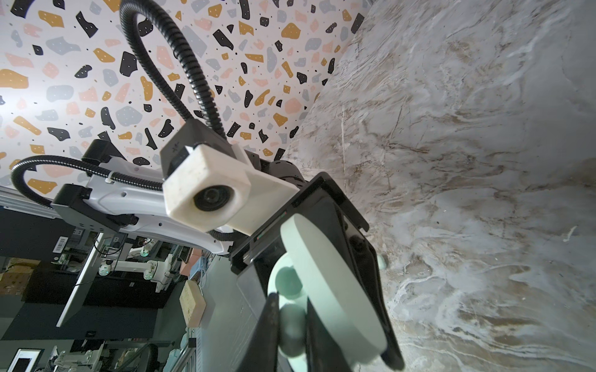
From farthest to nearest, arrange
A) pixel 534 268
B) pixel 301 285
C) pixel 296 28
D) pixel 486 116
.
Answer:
pixel 296 28 → pixel 486 116 → pixel 534 268 → pixel 301 285

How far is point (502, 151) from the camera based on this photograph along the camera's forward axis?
278mm

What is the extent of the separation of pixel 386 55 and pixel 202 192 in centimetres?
58.7

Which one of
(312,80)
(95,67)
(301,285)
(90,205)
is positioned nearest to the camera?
(301,285)

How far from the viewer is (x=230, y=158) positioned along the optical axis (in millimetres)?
110

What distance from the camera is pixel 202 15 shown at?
1.851 ft

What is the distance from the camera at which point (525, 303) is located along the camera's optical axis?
21.9cm

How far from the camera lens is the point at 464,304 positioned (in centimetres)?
25.3

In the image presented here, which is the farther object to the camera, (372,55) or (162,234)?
(372,55)

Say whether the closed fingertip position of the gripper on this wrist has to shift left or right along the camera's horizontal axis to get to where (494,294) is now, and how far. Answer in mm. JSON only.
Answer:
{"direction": "right", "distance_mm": 231}

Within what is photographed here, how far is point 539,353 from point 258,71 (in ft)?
2.513

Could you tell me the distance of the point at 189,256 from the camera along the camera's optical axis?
38.77 inches

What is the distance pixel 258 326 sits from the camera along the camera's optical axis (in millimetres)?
73

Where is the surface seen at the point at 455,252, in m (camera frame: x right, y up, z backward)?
(0.216, -0.086, -0.278)

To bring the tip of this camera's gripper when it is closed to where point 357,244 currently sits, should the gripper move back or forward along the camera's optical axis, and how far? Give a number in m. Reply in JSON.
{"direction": "forward", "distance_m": 0.046}

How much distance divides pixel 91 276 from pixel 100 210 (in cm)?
80.8

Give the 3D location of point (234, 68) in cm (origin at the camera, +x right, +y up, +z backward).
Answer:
(-18.2, 33.5, -64.3)

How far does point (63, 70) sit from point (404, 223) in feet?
2.720

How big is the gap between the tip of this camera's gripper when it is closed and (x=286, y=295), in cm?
1.9

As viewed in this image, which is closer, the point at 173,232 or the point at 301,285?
the point at 301,285

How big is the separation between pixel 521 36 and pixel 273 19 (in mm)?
572

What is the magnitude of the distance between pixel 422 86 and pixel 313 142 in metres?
0.296

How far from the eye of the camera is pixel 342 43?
72.9 cm

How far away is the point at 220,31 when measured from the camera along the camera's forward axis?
1.945 feet

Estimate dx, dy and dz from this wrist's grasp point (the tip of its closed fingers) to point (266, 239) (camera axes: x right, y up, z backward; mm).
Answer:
(-18, 14, -50)

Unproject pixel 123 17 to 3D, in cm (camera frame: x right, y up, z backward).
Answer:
(-10.1, 9.3, -12.3)
